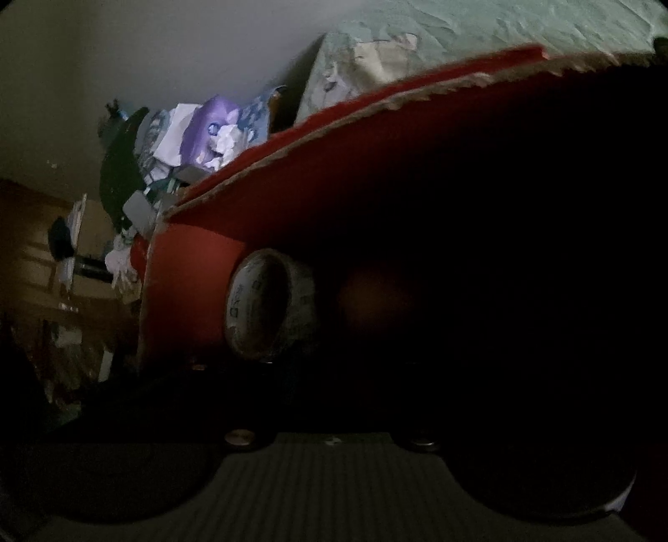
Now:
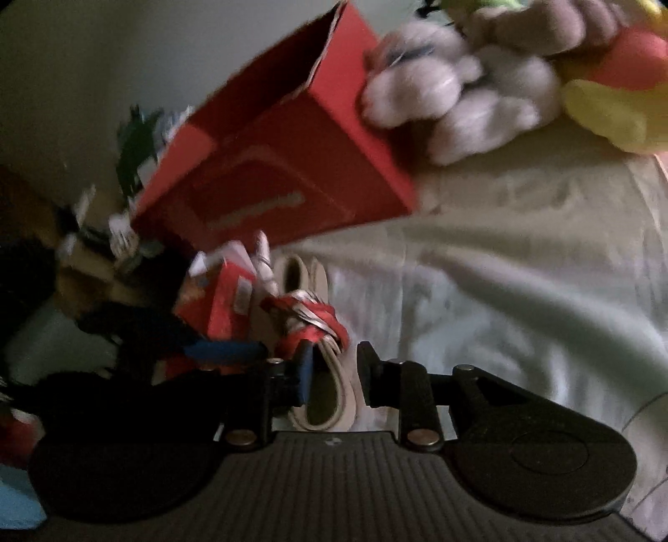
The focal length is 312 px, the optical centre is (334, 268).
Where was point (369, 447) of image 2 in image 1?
on the gripper
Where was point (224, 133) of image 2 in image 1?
[244, 232]
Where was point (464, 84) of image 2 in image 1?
out of view
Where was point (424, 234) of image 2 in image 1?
out of view
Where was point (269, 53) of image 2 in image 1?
[370, 114]
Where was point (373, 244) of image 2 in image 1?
out of view
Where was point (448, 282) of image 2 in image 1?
out of view
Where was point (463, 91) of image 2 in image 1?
out of view
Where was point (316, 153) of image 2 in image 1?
out of view
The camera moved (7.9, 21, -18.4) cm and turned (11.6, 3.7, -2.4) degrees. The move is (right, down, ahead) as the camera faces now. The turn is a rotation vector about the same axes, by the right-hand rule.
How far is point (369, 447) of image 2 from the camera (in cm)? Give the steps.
Same point in image 1: it moves with the camera, so can't triangulate
Depth by eye ≈ 5.2 cm
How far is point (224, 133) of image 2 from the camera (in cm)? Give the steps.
Same point in image 1: (244, 232)
Lens distortion: too large to triangulate
Depth by eye ≈ 40.0 cm
